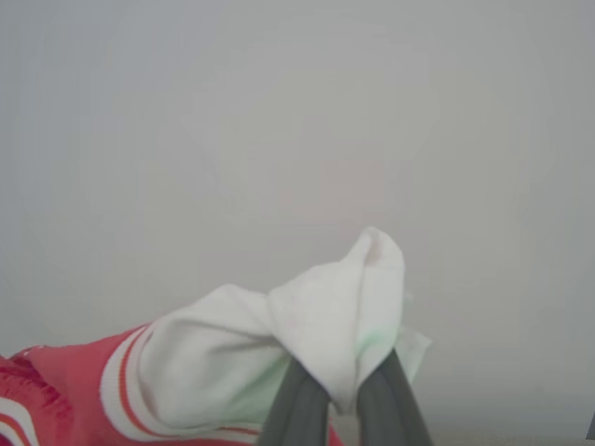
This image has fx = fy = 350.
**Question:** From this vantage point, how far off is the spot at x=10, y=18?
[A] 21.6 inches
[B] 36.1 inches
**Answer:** A

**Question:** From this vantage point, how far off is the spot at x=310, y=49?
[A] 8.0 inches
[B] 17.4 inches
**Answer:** B

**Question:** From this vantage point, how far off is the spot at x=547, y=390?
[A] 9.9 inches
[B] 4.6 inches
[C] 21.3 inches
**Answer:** C

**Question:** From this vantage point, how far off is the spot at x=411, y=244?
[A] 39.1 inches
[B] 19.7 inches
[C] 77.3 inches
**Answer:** B

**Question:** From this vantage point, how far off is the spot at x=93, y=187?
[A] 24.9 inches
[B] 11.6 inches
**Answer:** A

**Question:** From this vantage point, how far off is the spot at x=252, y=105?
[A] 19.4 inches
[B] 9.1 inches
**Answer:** A

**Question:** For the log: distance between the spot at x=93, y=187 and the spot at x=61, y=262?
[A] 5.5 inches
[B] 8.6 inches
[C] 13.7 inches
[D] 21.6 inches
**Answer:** B

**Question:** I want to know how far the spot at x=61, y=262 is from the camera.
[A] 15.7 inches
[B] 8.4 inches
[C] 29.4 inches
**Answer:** C

